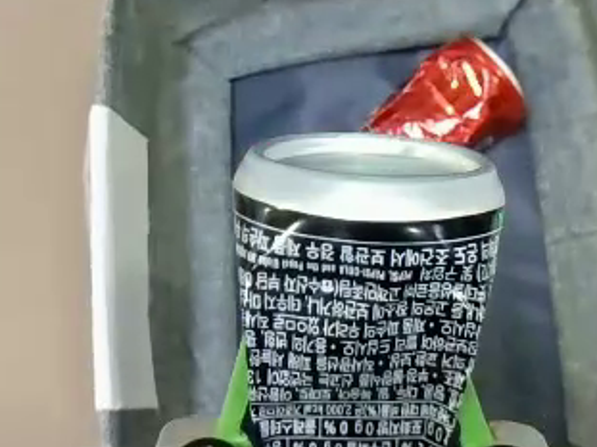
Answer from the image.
The estimated depth of point (77, 392) from the camera is 35.7 cm.
The estimated depth of point (6, 56) from the camera is 42.7 cm.
The estimated depth of point (196, 319) from the camera is 34.7 cm.
The estimated depth of point (262, 307) from the camera is 10.9 cm.
The estimated depth of point (98, 25) from the camera is 42.5 cm.
The estimated depth of point (208, 94) from the camera is 37.9 cm.
